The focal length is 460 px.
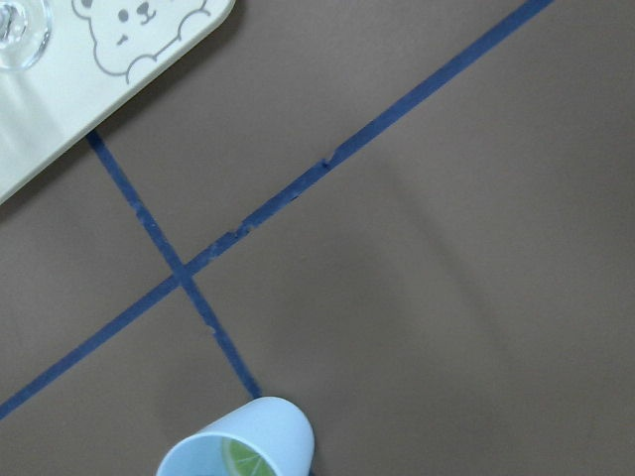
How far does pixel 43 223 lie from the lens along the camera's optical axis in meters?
0.352

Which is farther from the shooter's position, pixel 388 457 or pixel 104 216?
pixel 104 216

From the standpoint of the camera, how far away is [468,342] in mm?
282

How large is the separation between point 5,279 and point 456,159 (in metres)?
0.351

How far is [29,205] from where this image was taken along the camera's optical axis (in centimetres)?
35.5

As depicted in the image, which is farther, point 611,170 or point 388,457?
point 388,457

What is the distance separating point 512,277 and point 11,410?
38.6 cm

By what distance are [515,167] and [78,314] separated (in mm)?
323

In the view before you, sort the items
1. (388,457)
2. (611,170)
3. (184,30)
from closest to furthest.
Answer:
(611,170) → (388,457) → (184,30)

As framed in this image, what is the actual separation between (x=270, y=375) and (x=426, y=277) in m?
0.124

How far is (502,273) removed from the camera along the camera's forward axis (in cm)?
27.7

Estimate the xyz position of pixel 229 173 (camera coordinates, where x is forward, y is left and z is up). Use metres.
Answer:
(0.317, 0.062, 0.044)

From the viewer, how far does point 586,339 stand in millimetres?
267

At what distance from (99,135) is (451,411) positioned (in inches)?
12.25

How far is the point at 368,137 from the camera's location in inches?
11.61

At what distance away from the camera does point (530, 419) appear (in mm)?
274

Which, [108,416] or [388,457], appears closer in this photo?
[388,457]

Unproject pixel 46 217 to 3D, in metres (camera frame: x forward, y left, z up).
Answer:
(0.352, 0.209, 0.014)

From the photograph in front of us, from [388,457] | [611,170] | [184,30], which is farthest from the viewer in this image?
[184,30]

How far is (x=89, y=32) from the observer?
0.341 metres

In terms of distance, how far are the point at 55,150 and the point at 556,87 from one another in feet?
1.126

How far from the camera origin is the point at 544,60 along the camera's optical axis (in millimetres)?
271

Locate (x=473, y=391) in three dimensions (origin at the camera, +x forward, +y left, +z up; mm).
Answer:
(282, -95, -95)
